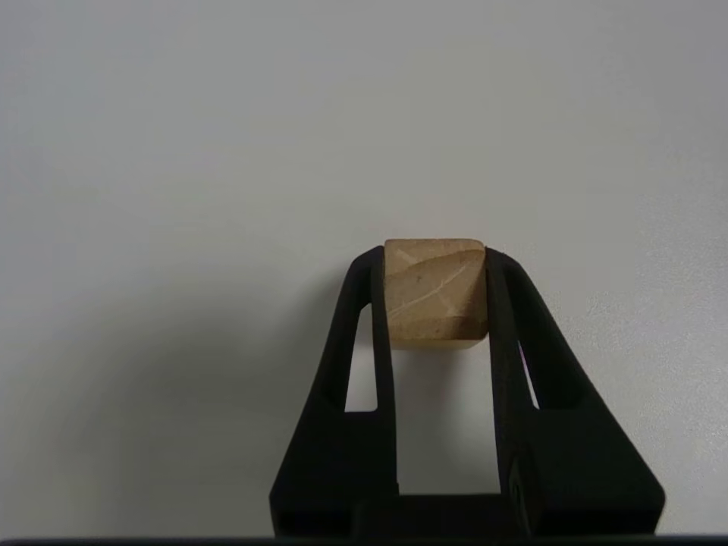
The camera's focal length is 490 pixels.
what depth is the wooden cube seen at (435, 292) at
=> 11.6cm
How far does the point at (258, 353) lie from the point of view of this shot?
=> 15.4cm
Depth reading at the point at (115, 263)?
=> 17.1cm
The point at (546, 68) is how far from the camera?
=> 16.1cm
